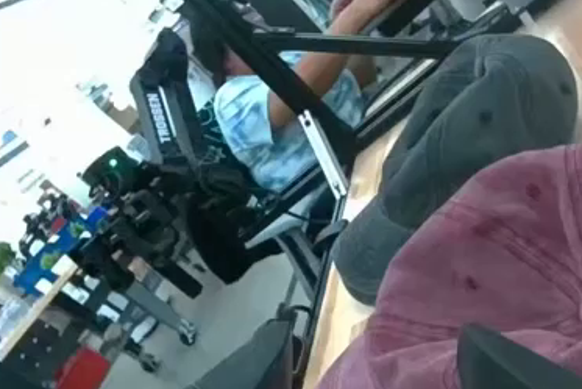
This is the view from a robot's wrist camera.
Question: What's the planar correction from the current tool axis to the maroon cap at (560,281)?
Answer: right 0.107 m, down 0.049 m

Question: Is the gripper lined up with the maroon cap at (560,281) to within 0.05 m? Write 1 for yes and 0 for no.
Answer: 0

